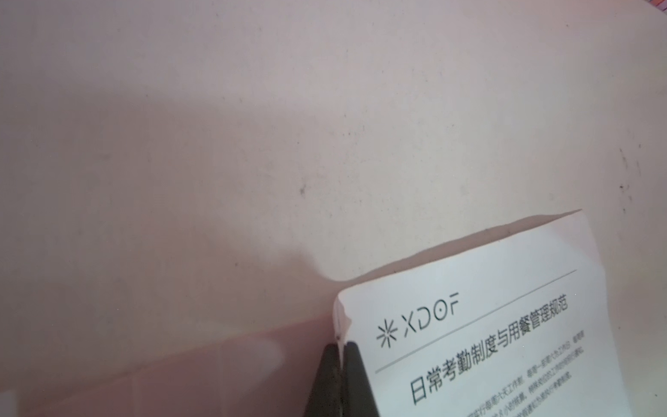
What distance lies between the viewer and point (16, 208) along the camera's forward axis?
0.069 m

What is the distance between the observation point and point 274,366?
0.094 meters

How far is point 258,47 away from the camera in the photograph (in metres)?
0.099

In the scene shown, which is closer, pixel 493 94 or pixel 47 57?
pixel 47 57

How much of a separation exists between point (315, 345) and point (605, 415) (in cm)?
20.0

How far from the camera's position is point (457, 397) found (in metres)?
0.125

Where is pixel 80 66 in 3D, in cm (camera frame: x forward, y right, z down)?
(7.7, -6.8, -3.6)

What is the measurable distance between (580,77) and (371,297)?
22.7cm

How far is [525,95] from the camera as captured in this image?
170 mm

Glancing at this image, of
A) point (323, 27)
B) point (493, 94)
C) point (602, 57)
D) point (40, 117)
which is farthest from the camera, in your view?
point (602, 57)

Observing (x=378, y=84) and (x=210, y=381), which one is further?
(x=378, y=84)

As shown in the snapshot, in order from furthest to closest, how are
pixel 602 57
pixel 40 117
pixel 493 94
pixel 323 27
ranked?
pixel 602 57 > pixel 493 94 > pixel 323 27 > pixel 40 117

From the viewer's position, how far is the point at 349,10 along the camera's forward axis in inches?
4.63

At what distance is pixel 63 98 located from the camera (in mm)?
75

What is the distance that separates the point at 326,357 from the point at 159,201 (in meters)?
0.064

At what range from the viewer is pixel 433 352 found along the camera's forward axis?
0.121 meters

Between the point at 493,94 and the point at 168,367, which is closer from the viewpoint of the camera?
the point at 168,367

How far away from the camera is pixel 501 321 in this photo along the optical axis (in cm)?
14.1

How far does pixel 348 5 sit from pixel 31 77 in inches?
4.18

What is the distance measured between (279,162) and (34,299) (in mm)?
70

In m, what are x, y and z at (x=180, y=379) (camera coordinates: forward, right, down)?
(0.082, -0.043, 0.045)

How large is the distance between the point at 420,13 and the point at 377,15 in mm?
28

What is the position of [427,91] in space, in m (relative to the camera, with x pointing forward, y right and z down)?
(0.133, 0.044, -0.052)
